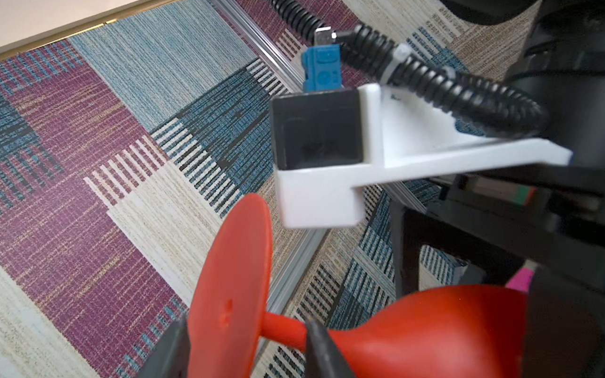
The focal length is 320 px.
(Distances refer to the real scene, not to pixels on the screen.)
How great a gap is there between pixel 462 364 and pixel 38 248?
1.575 feet

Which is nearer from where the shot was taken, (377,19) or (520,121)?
(520,121)

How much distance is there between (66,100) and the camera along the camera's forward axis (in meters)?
0.458

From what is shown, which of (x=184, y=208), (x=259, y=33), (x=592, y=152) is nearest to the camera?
(x=592, y=152)

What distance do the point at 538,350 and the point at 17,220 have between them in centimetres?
51.8

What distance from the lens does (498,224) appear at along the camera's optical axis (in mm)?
117

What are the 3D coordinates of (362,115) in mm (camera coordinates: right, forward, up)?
(19, 106, 23)

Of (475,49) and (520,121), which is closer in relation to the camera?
(520,121)

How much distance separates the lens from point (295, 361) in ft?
1.904

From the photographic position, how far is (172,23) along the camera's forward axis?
0.668 meters

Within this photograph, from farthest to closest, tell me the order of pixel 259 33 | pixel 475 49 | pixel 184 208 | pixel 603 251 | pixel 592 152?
pixel 259 33 > pixel 475 49 > pixel 184 208 > pixel 592 152 > pixel 603 251

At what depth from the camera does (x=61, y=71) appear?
0.468 m

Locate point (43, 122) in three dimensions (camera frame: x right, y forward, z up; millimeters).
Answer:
(-401, 425, 95)

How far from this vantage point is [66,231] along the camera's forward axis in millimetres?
405

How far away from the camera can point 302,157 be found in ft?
0.349

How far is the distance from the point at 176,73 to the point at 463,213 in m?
0.630

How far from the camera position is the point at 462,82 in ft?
0.349

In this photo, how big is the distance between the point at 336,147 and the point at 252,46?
0.794 meters

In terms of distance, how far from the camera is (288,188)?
107 mm

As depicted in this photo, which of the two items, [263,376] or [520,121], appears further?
[263,376]

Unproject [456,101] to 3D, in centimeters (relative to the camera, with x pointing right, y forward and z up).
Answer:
(4.6, 10.4, 2.6)

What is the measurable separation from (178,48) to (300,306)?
0.567 metres

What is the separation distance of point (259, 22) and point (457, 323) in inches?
32.83
